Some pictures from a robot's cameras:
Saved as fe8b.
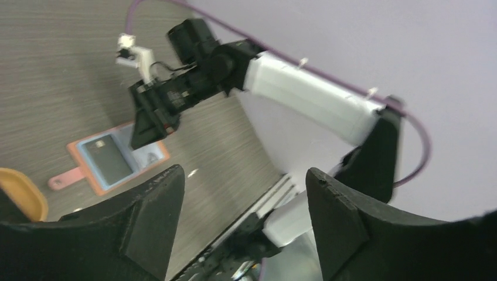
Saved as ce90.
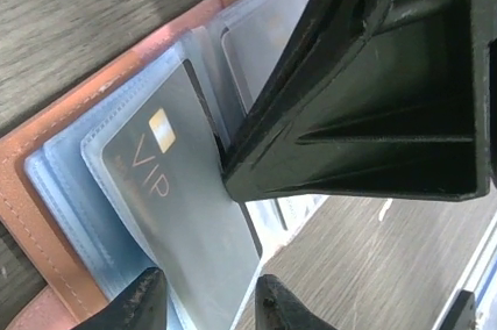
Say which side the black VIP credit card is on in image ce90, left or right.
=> left
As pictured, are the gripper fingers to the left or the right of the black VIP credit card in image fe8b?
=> right
